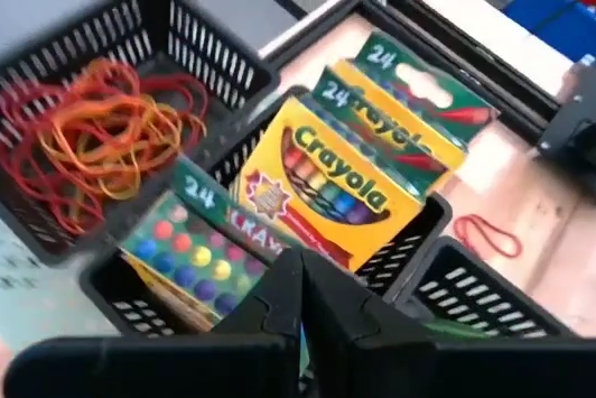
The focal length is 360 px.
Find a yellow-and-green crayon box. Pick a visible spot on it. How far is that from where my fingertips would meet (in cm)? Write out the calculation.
Where the fingertips would meet: pixel (300, 269), depth ≈ 11.0 cm
Yellow-and-green crayon box: pixel (313, 184), depth ≈ 16.1 cm
Forward = object depth - fingertip depth = 16.1 - 11.0 = 5.1 cm
Right of the fingertips ≈ 1.0 cm
Down from the fingertips ≈ -2.8 cm
Total distance = √(forward² + right² + down²) = √(5.1² + 1.0² + (-2.8)²) = 5.9 cm
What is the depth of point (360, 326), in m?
0.062
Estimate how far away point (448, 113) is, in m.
0.166
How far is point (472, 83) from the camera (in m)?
0.484
